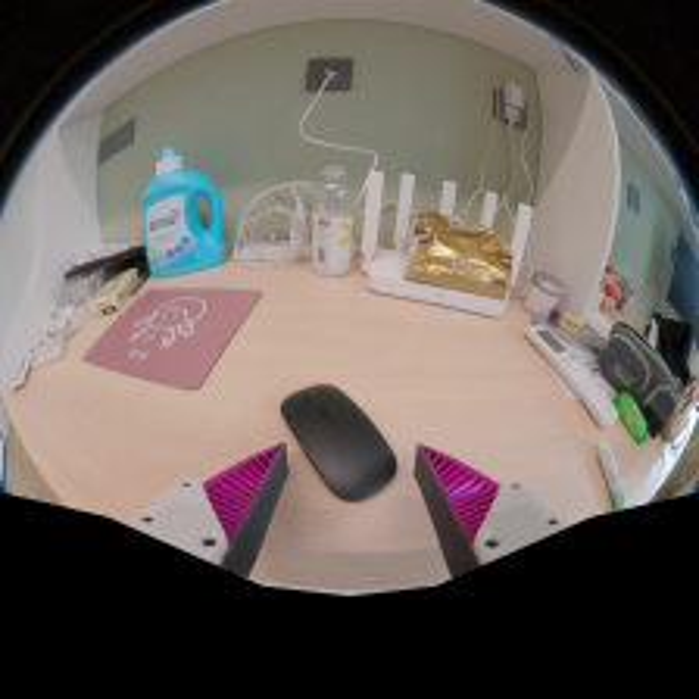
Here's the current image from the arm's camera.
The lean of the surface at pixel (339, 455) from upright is 80 deg.
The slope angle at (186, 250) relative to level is 88 deg.
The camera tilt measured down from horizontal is 39 deg.
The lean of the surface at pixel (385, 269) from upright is 87 deg.
